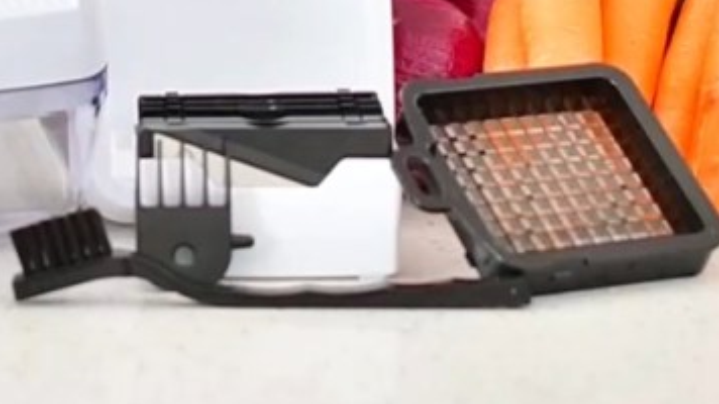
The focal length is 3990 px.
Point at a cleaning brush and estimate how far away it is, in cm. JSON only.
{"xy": [97, 261], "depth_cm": 143.4}
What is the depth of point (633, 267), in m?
1.453
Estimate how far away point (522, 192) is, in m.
1.468
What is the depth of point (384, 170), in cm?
145.9
